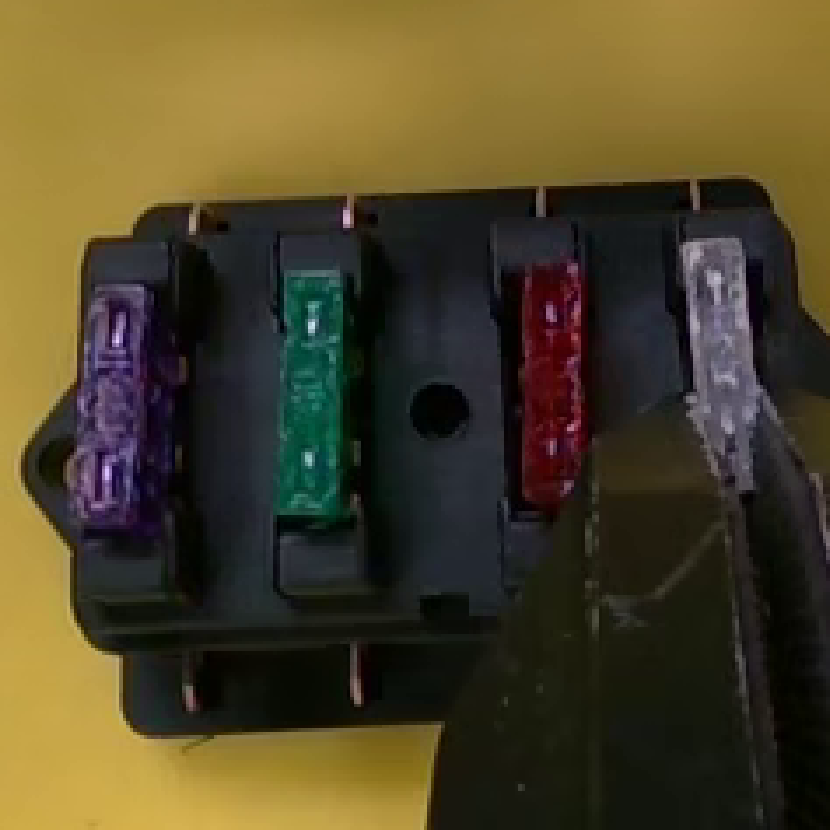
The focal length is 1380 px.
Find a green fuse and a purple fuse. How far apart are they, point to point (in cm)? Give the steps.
Green fuse: pixel (316, 323), depth ≈ 12.0 cm
Purple fuse: pixel (124, 446), depth ≈ 11.4 cm
Gap in the image plane ≈ 1.8 cm
Depth gap = 12.0 - 11.4 = 0.6 cm
Straight-line distance = √(gap in the image plane² + depth gap²) = √(1.8² + 0.6²) = 1.9 cm
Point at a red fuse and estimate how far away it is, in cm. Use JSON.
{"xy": [551, 376], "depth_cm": 11.9}
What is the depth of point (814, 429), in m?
0.087
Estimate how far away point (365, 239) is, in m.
0.125
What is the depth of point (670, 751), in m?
0.062
